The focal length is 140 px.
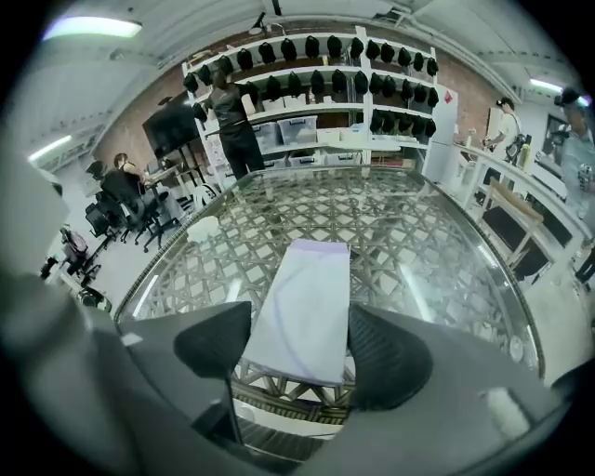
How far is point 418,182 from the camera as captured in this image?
32.4 centimetres

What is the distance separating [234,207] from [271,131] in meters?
1.49

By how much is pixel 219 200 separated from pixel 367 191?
39.8cm

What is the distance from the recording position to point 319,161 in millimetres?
1490

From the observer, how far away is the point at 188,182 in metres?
2.20

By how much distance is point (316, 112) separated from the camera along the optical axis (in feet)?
4.93

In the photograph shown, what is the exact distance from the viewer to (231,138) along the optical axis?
1.00 m

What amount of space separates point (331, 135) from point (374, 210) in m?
1.46

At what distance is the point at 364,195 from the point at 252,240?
0.843 feet

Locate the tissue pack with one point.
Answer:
[307,297]

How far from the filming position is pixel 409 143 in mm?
1341

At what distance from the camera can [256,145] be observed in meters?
1.12

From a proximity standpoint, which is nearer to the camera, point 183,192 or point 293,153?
point 293,153

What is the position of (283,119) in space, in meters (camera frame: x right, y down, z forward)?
(-0.213, -1.441, 1.428)

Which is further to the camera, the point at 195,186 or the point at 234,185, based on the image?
the point at 195,186

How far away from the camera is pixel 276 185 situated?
399 millimetres

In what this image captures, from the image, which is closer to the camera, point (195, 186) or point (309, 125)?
point (309, 125)

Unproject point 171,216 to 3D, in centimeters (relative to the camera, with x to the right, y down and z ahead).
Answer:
(-186.3, -28.5, 159.0)
